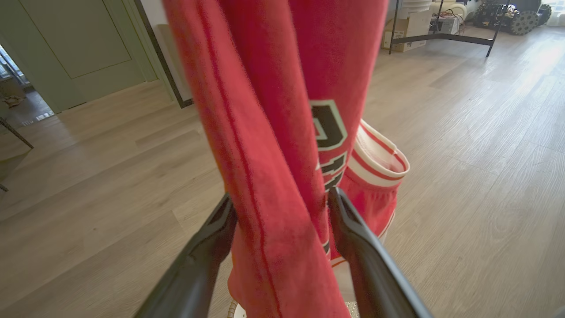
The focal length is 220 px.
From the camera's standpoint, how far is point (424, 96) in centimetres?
121.7

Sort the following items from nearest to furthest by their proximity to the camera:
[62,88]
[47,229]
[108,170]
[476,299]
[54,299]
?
1. [476,299]
2. [54,299]
3. [47,229]
4. [108,170]
5. [62,88]

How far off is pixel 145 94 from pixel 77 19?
2.178ft

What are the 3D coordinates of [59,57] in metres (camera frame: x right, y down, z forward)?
(-1.651, -0.750, 1.553)

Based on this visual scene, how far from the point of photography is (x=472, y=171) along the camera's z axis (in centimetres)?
75.8

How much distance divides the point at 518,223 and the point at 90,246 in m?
1.32

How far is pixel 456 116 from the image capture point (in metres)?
1.03

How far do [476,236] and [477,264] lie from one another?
8.6 centimetres

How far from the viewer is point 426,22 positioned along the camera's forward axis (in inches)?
69.97

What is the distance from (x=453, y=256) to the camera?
0.55 meters

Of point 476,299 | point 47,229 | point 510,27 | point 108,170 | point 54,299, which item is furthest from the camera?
point 510,27

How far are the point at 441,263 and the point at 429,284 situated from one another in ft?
0.23

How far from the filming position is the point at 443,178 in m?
0.75

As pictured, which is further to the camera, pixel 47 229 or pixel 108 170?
pixel 108 170

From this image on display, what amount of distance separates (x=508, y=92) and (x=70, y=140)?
262.5 cm

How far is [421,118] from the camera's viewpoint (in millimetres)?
1052

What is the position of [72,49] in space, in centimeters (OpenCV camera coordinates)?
(-157.8, -82.0, 158.3)

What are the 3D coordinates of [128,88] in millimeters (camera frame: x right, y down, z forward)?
(-1402, -641, 1977)

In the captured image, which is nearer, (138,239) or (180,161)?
(138,239)

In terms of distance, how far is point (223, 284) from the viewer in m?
0.56

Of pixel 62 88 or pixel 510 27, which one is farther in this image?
pixel 510 27

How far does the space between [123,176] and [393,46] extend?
7.171 feet

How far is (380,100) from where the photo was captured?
1.25 meters
